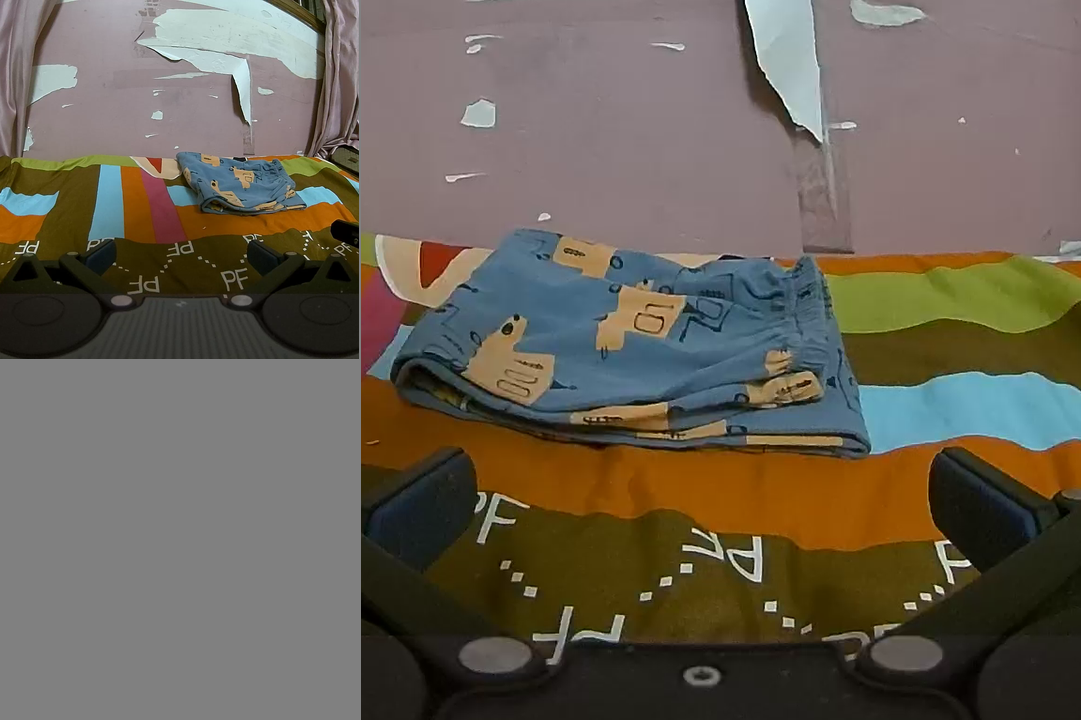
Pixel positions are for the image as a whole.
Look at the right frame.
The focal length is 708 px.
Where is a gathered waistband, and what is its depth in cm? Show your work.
Position in the image: (812, 314)
Opposite edges: (419, 322), (849, 364)
Size in pixels = √((849 − 419)² + (364 − 322)²) = 432 px
Physical size ≈ 23.5 cm
Depth = focal length × physical size ÷ size in pixels = 708 × 23.5 ÷ 432 = 38.5 cm
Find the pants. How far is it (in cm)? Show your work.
Position in the image: (637, 351)
Opposite edges: (419, 322), (850, 365)
Size in pixels = √((850 − 419)² + (365 − 322)²) = 433 px
Physical size ≈ 23.5 cm
Depth = focal length × physical size ÷ size in pixels = 708 × 23.5 ÷ 433 = 38.4 cm
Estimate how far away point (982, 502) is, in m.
0.11
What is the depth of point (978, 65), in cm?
57.8
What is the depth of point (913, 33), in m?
0.56
